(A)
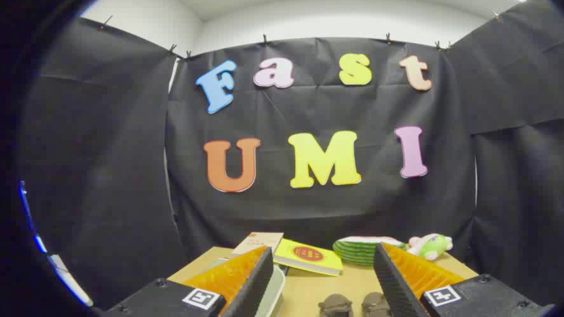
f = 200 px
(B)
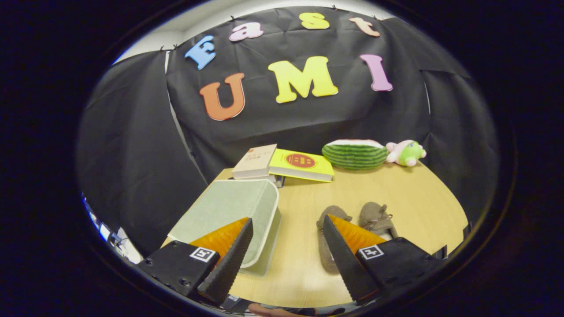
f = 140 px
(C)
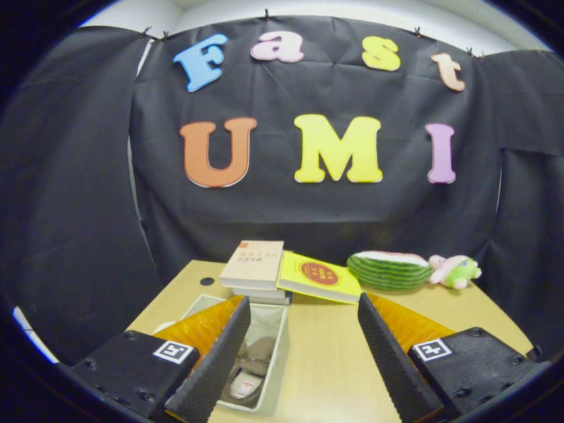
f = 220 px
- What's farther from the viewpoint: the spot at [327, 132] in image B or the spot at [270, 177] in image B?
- the spot at [327, 132] in image B
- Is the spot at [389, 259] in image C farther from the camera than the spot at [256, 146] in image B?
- no
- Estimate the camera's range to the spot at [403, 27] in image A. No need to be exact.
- about 107 cm
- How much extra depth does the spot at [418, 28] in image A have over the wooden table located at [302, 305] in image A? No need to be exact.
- about 58 cm
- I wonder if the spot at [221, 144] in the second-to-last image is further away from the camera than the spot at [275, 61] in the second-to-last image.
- yes
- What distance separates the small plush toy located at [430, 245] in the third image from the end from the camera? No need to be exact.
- about 54 cm
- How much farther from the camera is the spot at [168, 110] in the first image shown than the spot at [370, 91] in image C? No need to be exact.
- 45 cm
